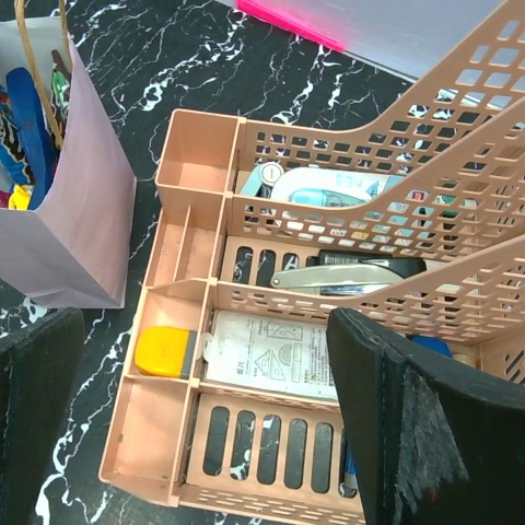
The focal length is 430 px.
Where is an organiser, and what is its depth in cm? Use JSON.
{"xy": [236, 448], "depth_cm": 38.1}
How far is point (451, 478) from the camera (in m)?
0.073
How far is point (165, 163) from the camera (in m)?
0.397
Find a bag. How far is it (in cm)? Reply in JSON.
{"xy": [61, 252], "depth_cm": 28.8}
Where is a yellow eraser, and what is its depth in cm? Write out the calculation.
Pixel: (164, 352)
Edge pixels: (160, 375), (168, 327)
Apparent size = √((168 - 160)² + (375 - 327)²) = 49 px
Actual size ≈ 4.1 cm
Depth = focal length · actual size / apparent size = 430 · 4.1 / 49 = 36.0 cm
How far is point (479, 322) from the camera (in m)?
0.335
